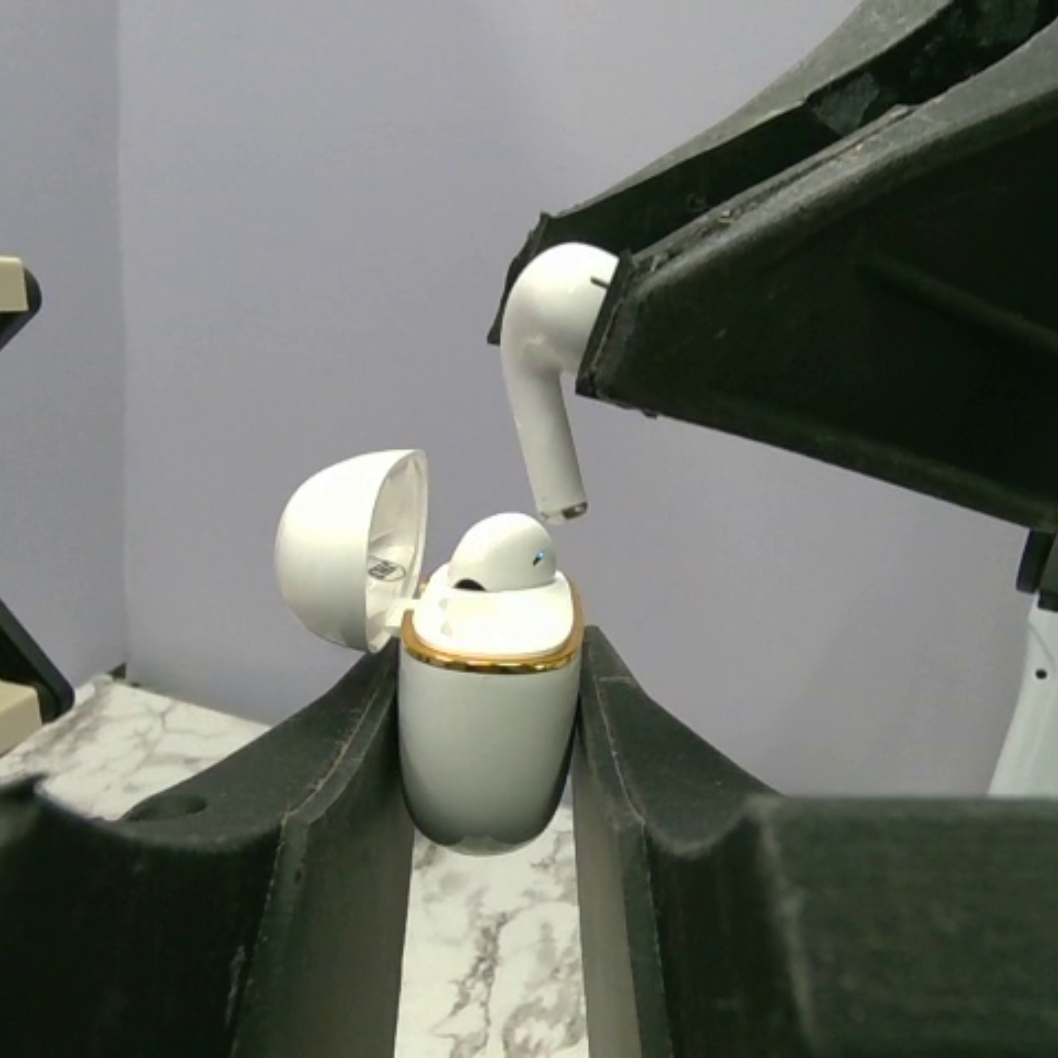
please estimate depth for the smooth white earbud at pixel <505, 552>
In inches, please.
5.0 in
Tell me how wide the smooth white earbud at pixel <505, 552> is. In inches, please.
0.6 in
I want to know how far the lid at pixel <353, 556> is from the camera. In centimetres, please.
10.2 cm
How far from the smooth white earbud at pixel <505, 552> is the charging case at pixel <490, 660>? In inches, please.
0.9 in
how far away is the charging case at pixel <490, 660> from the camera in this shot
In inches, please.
4.2 in
